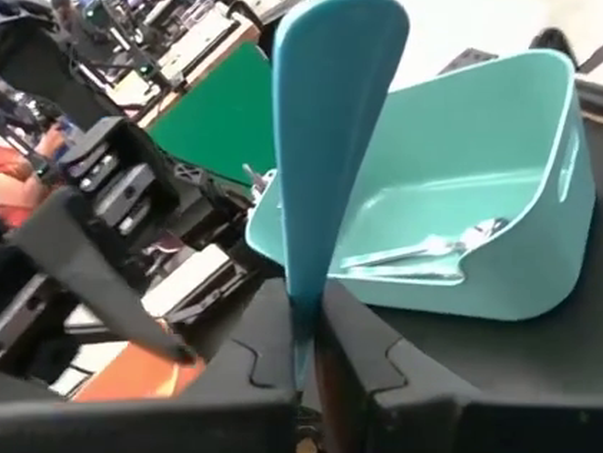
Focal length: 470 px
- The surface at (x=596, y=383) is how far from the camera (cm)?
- Maybe 31.1 centimeters.
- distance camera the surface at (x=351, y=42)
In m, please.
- It's about 0.064 meters away.
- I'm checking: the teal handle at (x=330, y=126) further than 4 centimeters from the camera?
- yes
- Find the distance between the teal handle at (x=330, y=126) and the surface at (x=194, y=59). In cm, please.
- Roughly 164.8 centimeters.
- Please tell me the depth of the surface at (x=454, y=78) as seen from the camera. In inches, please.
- 16.3 inches from the camera.
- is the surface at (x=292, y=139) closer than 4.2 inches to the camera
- yes
